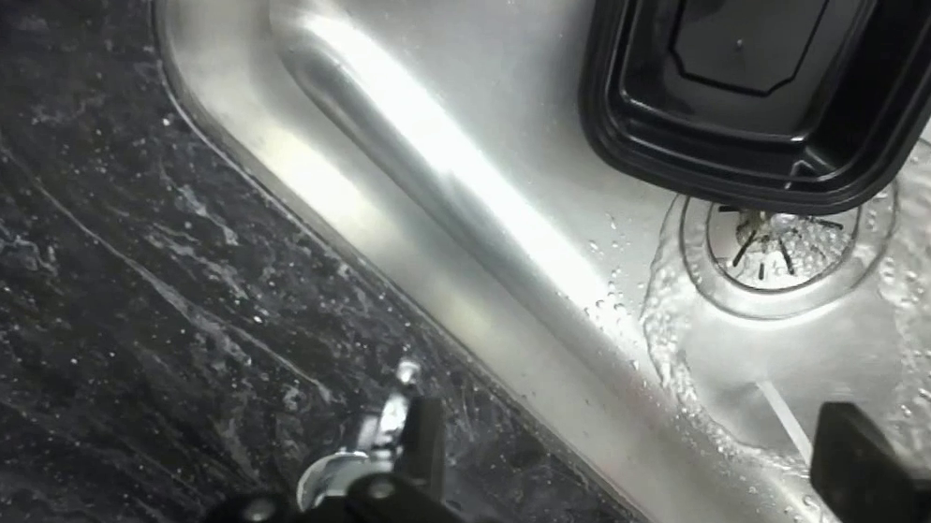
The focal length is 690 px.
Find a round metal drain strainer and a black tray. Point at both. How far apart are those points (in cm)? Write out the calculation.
Round metal drain strainer: at (774, 263), depth ≈ 38.4 cm
Black tray: at (757, 99), depth ≈ 33.6 cm
Offset across the image ≈ 8.0 cm
Depth offset = 38.4 - 33.6 = 4.8 cm
Total distance = sqrt(offset across the image^2 + depth offset^2) = sqrt(8.0^2 + 4.8^2) = 9.3 cm
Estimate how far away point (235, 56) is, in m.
0.26
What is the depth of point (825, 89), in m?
0.33
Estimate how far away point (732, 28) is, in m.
0.32
